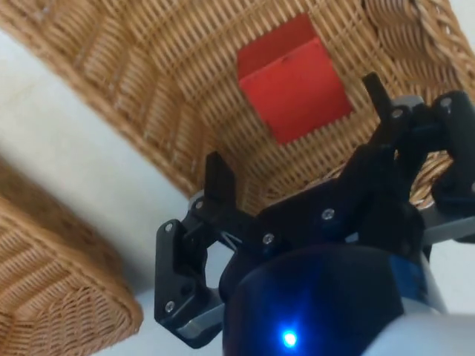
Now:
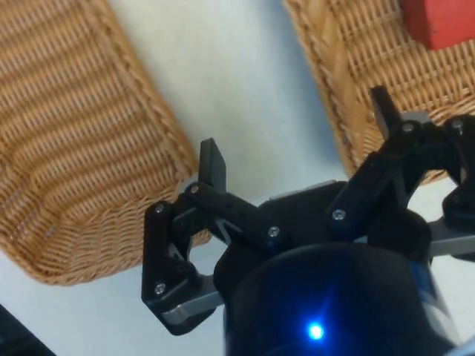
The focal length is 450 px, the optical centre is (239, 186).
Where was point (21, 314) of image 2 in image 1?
out of view
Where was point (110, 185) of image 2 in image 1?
[46, 284]
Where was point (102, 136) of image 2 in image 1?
[20, 245]
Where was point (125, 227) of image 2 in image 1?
[68, 320]
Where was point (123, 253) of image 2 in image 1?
[67, 349]
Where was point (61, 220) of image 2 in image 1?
[15, 318]
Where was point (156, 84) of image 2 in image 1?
[54, 192]
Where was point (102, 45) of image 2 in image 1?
out of view
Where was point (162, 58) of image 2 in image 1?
[50, 170]
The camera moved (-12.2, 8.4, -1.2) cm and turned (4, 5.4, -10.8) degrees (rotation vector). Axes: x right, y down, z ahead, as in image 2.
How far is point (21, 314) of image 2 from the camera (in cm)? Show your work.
Match in image 1: out of view, so can't triangulate
Estimated depth ≈ 54.7 cm
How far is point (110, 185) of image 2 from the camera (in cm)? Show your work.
Match in image 1: (46, 284)
Lens distortion: small
With the camera's turn undone = (46, 284) rotated by (-4, -5.4, 10.8) degrees = (-29, 278)
Shift in x = -29 - 110 = -139 px
Pixels from centre = -29 - 239 = -268 px
Depth = (focal length · move right - pixels from centre · move ahead) / shift = (450 · (-12.2) - (-268) · (-1.2)) / (-139) = (-5490 - 321.6) / (-139) = -5811.6 / (-139) = 41.8 cm
